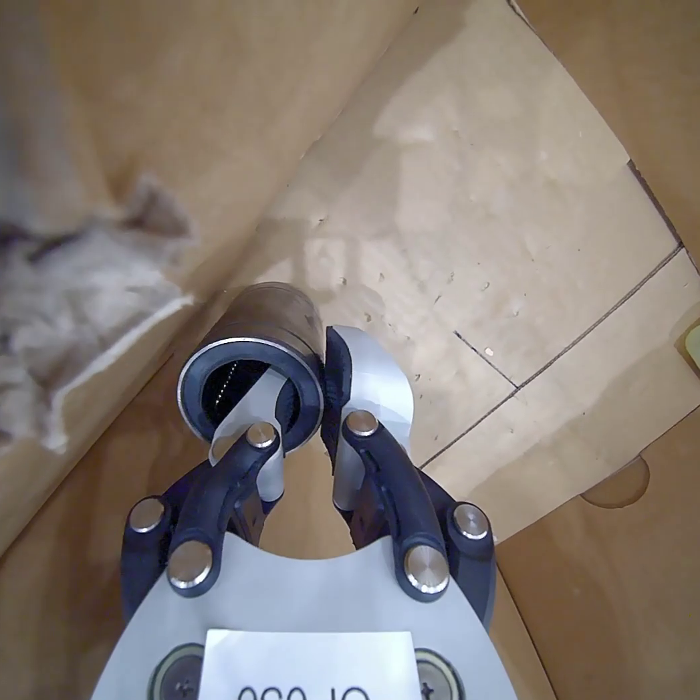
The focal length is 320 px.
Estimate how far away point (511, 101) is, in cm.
12.2
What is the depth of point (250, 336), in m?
0.10
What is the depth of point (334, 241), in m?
0.15
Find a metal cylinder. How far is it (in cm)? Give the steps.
Pixel: (272, 324)
Edge pixels: (192, 354), (321, 372)
Span in the image = sqrt((321 - 192)^2 + (372 - 354)^2) = 130 px
Physical span: about 4.2 cm
Distance = focal length * physical span / span in the image = 320 * 4.2 / 130 = 10.3 cm
